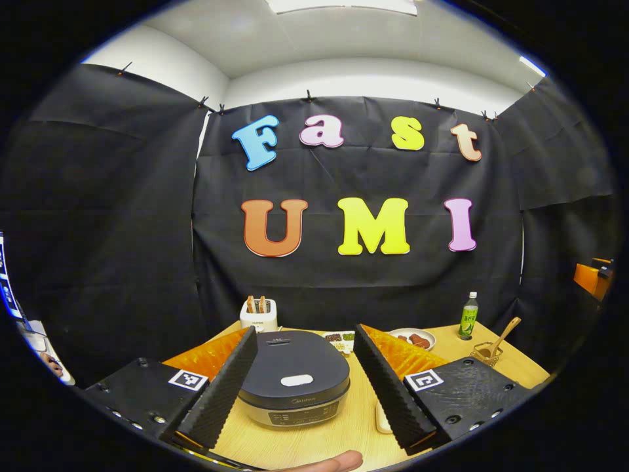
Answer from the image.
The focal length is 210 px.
For the spot at 259,317 and point 158,299, whose distance to the camera is larger? Point 158,299, I'd say.
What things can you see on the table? On the table there are a dark rounded appliance, a white container with brown items sticking out of it, a plate of food, a bottle and a small basket with a wooden-handled utensil.
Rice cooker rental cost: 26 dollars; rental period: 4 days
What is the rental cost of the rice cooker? The rice cooker rental costs 26 dollars.
How far off is the green bottle at 469,316 from whoever took this picture? Around 0.563 m.
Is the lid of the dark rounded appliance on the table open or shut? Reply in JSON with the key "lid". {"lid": "shut"}
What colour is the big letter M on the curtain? The letter M is yellow.
